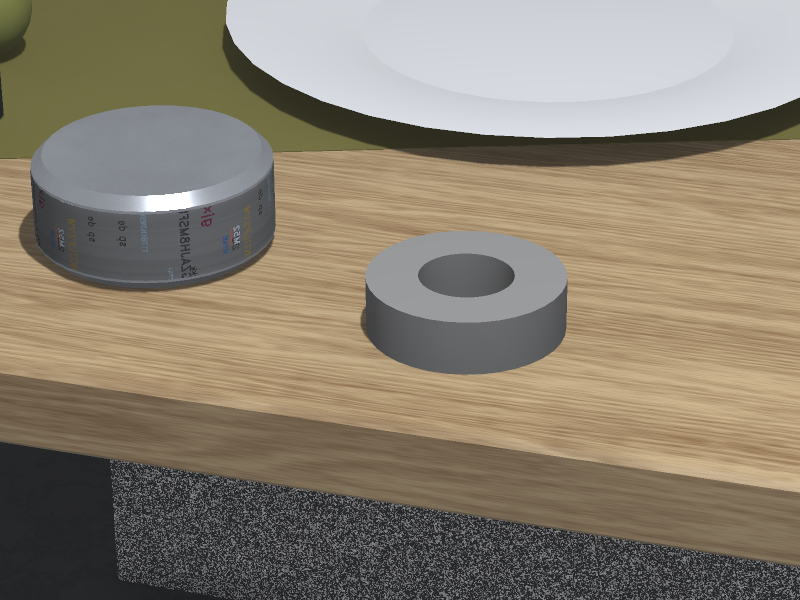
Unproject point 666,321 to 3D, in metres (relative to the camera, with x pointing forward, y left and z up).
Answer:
(0.886, -0.089, -0.007)

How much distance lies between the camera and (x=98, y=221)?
896 millimetres

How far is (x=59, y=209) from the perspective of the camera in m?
0.904

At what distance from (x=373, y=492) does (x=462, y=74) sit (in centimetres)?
27.4

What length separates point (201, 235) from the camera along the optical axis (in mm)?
901

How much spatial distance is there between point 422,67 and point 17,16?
0.543 ft

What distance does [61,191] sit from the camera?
903mm

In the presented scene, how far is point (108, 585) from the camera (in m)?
2.331

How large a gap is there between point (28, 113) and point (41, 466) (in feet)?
4.919

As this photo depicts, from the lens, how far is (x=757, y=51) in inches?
42.27

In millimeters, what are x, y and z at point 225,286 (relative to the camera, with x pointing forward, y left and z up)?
(910, 60, 5)

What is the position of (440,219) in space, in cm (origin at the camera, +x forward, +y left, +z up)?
(95.6, -1.5, 2.9)

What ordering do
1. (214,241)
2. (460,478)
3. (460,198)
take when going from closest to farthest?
(460,478), (214,241), (460,198)

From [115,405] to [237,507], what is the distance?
1.419 meters

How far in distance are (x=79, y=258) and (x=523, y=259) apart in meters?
0.153

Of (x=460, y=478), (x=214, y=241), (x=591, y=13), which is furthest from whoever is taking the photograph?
(x=591, y=13)

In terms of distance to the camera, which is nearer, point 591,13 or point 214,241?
point 214,241

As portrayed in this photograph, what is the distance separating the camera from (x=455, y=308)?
2.801 ft

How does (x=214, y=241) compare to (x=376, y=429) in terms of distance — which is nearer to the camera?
(x=376, y=429)

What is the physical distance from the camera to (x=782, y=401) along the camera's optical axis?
837mm

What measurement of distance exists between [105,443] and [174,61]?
27.0cm

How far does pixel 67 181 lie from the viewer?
904mm

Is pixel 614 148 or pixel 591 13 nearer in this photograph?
pixel 614 148
